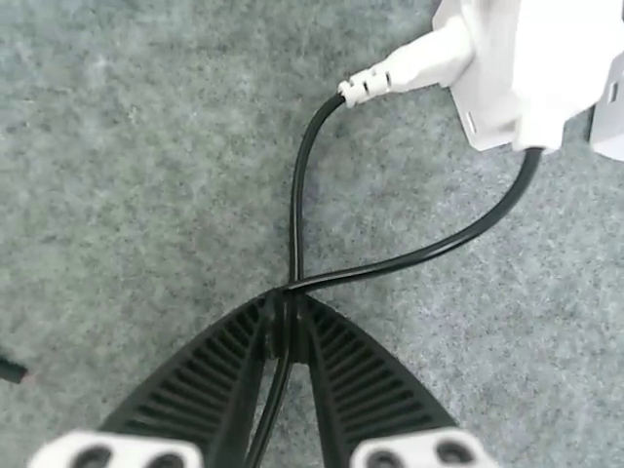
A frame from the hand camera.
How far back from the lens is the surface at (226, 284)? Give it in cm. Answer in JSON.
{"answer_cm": 13.4}
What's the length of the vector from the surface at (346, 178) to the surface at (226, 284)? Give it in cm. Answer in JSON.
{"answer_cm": 5.0}
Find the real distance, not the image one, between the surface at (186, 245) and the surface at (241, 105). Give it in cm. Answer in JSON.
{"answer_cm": 4.7}
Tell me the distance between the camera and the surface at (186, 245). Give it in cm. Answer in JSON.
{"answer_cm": 13.3}
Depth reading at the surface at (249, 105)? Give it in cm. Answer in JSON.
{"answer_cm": 13.8}
